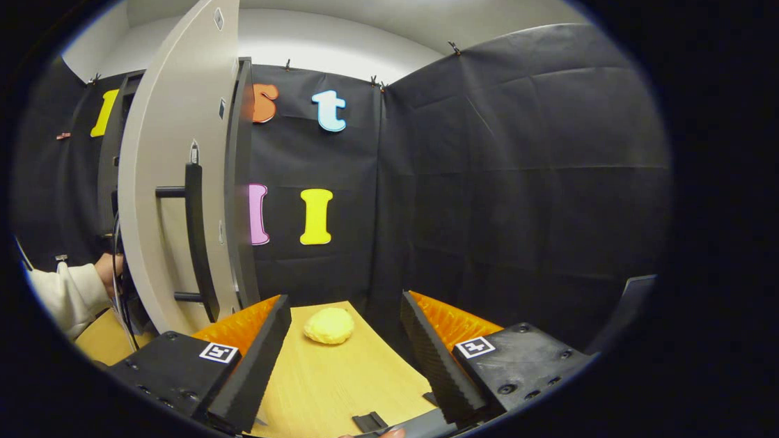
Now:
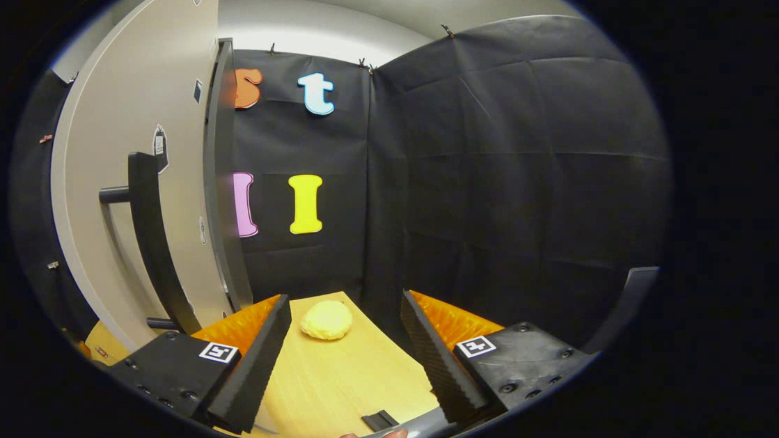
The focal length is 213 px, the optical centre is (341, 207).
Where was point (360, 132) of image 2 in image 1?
[370, 149]
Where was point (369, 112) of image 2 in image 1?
[379, 129]
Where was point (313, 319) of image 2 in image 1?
[316, 324]
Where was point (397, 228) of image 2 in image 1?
[403, 242]
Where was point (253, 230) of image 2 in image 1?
[264, 239]
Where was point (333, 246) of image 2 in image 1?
[341, 258]
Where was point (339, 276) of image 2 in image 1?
[345, 286]
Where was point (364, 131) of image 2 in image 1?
[374, 148]
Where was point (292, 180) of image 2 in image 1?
[304, 193]
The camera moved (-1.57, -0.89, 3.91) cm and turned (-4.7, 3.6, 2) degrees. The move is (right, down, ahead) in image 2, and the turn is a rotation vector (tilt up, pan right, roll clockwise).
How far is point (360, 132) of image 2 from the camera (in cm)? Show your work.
In image 1: (370, 149)
Lens distortion: too large to triangulate
Estimated depth ≈ 85.5 cm
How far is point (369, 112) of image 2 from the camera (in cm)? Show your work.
In image 1: (379, 129)
Lens distortion: too large to triangulate
Estimated depth ≈ 85.3 cm
